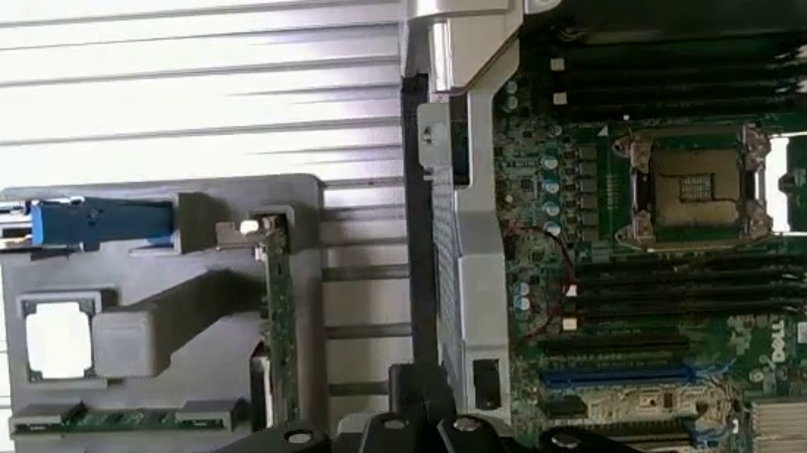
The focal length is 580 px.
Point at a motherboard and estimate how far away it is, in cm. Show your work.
Position in the image: (669, 172)
Edge pixels: (669, 41), (669, 450)
Apparent size = 450 - 41 = 409 px
Physical size ≈ 25.6 cm
Distance from the camera = focal length · physical size / apparent size = 580 · 25.6 / 409 = 36.3 cm
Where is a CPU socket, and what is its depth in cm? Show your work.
Position in the image: (699, 176)
Edge pixels: (631, 190), (763, 186)
Apparent size = √((763 - 631)² + (190 - 186)²) = 132 px
Physical size ≈ 7.8 cm
Distance from the camera = focal length · physical size / apparent size = 580 · 7.8 / 132 = 34.3 cm
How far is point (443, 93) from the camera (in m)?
0.224
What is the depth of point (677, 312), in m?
0.359
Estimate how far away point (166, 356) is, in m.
0.255
